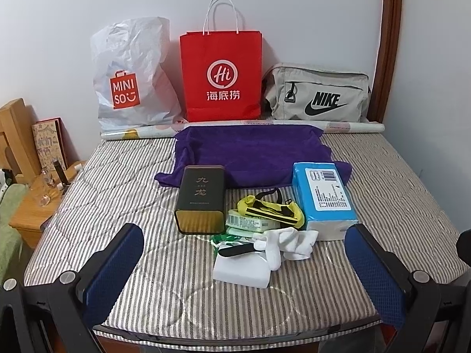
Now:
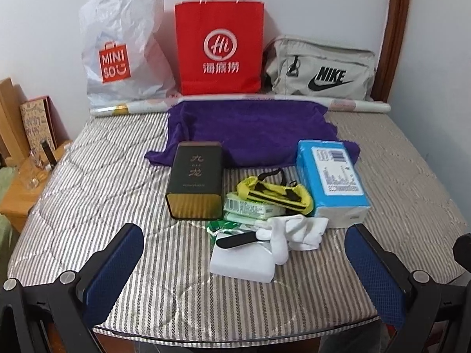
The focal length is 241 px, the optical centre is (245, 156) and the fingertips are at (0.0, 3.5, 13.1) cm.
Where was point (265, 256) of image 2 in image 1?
[261, 264]
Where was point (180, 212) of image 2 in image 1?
[187, 227]
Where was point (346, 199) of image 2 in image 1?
[335, 214]
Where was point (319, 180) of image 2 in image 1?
[311, 198]
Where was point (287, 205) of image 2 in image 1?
[281, 219]
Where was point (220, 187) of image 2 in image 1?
[223, 205]
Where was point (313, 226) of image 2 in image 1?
[305, 238]
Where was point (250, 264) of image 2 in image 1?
[248, 271]
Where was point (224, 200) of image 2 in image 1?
[226, 216]
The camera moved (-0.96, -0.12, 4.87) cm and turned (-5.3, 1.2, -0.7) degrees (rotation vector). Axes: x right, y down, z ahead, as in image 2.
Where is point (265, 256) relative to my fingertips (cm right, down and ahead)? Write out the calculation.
In image 1: (261, 264)
Lens distortion: too large to triangulate
Depth by eye ≈ 27.9 cm
Right of the camera ≈ 2.5 cm
Down from the camera ≈ 12.4 cm
Offset = (right, down, depth) - fingertips = (2.5, 12.4, 27.9) - (0.0, 3.5, 13.1) = (2.5, 8.9, 14.8) cm
Between the fingers? no
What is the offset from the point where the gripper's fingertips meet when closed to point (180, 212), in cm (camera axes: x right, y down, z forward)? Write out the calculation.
In image 1: (187, 227)
Lens distortion: small
Without the rotation = (187, 227) rotated by (5.3, -1.2, 0.7) degrees = (182, 203)
Parallax in y = 203 - 212 = -9 px, too small to triangulate
Depth by eye ≈ 34.5 cm
Right of the camera ≈ -9.6 cm
Down from the camera ≈ 8.3 cm
Offset = (right, down, depth) - fingertips = (-9.6, 8.3, 34.5) - (0.0, 3.5, 13.1) = (-9.6, 4.8, 21.4) cm
Between the fingers? no
